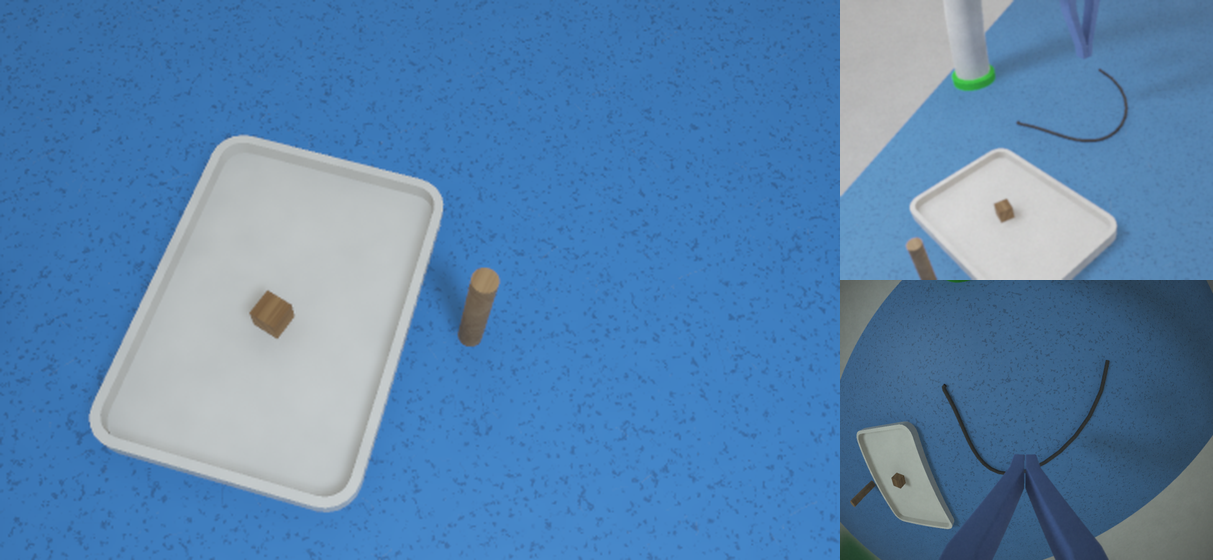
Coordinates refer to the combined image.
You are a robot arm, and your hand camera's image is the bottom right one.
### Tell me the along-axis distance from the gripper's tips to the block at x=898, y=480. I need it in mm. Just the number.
86

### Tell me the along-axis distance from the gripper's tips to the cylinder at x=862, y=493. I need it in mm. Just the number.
57

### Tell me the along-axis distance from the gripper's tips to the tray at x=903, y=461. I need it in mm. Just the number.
104

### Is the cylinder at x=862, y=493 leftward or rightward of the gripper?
left

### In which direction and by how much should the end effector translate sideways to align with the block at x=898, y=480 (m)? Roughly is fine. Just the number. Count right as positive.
-0.24

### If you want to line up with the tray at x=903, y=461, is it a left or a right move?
left

